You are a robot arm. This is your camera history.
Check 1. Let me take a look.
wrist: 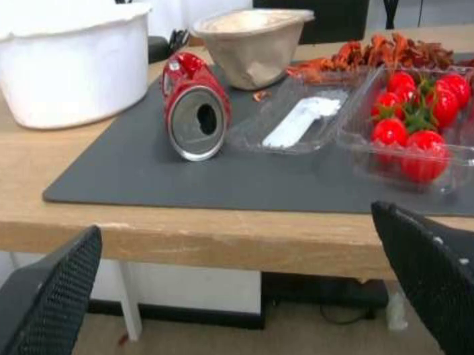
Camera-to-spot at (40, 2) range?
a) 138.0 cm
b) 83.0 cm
b
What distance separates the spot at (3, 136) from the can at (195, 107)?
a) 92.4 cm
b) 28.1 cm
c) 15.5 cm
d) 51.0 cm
b
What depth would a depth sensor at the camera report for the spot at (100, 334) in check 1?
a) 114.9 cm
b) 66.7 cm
a
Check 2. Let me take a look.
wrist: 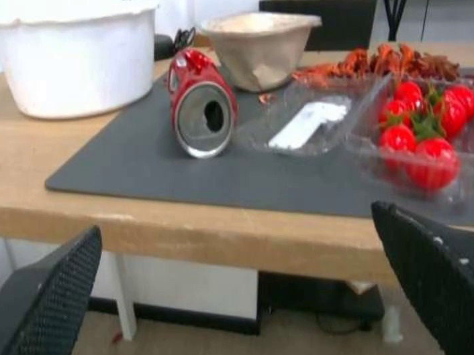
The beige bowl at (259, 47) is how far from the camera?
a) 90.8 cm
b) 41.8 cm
b
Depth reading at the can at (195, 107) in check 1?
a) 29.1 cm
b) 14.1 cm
a
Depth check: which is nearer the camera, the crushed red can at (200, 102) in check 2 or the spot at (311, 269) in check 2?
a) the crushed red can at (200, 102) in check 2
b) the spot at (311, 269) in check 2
b
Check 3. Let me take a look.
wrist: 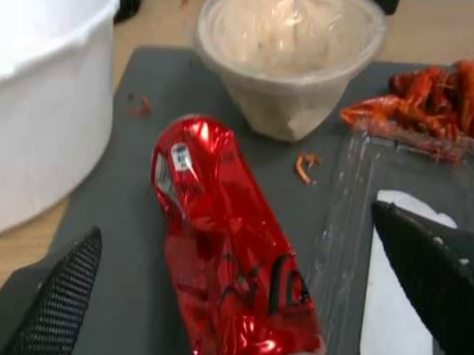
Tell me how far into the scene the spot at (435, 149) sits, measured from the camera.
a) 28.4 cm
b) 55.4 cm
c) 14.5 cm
a
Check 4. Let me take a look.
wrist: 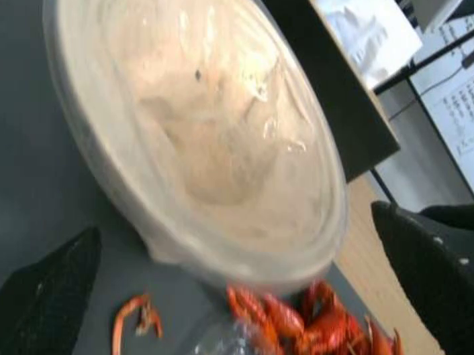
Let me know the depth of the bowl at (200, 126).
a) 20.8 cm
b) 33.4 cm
a
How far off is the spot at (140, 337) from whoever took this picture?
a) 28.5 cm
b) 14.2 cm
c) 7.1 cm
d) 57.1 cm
b
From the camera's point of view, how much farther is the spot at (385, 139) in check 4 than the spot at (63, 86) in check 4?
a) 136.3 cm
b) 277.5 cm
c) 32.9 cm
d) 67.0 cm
c
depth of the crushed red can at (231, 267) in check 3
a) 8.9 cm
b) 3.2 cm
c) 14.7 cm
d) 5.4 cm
c
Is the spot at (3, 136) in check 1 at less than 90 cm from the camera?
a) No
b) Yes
b
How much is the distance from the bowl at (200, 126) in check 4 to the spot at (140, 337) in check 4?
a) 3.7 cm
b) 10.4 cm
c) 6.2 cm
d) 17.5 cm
b
